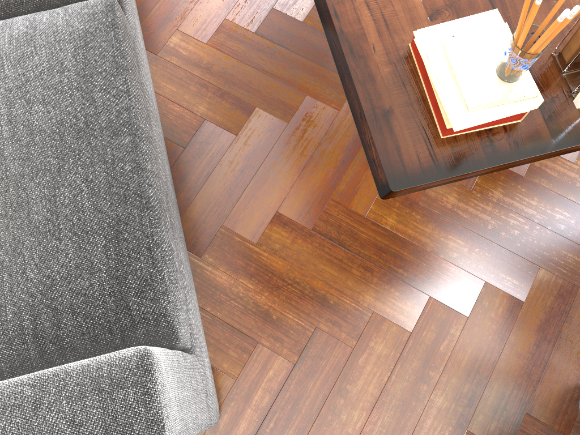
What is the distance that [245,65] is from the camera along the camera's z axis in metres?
1.88

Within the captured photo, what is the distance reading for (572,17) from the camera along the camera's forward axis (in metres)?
0.75

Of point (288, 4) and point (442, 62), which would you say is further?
point (288, 4)

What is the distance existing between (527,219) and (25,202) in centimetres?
153

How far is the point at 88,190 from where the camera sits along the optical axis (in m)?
1.32

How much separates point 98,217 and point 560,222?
4.78 ft

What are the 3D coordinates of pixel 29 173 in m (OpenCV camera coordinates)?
(-0.69, -0.15, 1.33)

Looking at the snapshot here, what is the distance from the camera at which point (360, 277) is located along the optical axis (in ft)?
5.37

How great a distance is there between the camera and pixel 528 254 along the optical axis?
5.42 ft

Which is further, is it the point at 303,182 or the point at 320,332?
the point at 303,182

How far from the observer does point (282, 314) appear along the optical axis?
161 centimetres

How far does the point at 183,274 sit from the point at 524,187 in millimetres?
1176

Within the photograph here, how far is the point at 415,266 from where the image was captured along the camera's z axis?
165cm

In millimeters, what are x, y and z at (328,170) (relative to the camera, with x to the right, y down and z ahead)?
(135, -203, 1749)

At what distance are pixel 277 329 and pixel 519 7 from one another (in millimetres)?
1083

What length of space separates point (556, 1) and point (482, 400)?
3.62 feet

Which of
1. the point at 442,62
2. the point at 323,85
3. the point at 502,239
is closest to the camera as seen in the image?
the point at 442,62

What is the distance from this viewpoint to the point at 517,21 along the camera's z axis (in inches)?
40.4

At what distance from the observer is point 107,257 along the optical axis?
4.17 feet

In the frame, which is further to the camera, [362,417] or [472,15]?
[362,417]

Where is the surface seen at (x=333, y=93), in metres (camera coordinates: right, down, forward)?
(0.16, -0.49, 1.84)

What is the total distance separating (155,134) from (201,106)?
0.27m

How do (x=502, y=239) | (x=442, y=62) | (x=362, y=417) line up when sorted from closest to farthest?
1. (x=442, y=62)
2. (x=362, y=417)
3. (x=502, y=239)
